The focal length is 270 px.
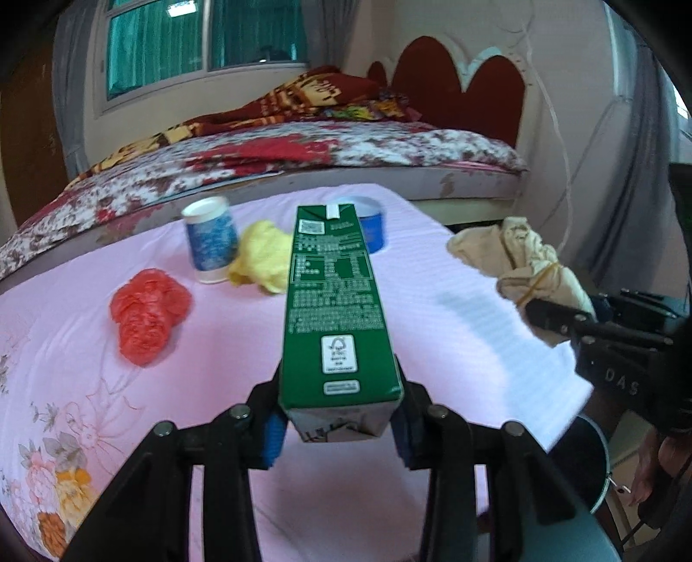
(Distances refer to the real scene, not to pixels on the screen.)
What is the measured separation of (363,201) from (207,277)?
219 millimetres

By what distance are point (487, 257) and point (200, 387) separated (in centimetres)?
24.3

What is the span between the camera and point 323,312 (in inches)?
3.63

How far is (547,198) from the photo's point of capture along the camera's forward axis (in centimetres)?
73.2

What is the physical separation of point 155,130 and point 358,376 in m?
2.049

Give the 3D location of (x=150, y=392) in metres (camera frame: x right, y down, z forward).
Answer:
(-0.164, 0.086, 0.174)

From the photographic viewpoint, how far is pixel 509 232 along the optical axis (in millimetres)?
149

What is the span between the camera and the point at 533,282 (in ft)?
0.446

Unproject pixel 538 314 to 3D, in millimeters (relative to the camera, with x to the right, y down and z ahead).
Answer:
(128, 13, 133)

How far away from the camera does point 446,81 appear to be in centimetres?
90.8

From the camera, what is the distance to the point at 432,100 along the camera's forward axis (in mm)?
1052

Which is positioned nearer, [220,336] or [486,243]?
[486,243]

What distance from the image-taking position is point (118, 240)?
0.411 meters

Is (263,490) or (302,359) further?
(263,490)

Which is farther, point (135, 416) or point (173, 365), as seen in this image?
point (173, 365)

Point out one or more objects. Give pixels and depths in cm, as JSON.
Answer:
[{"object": "crumpled yellow bag", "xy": [262, 257], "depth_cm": 24.2}, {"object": "white-and-blue cup", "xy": [210, 240], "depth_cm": 25.6}, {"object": "crumpled red bag", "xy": [147, 316], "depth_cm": 18.9}, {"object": "green milk carton", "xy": [335, 303], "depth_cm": 9.5}, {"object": "bed", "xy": [303, 151], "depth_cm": 50.6}, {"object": "pink cloth", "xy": [433, 311], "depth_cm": 25.2}]

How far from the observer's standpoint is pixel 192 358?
0.675ft

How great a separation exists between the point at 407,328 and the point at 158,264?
13.46 inches
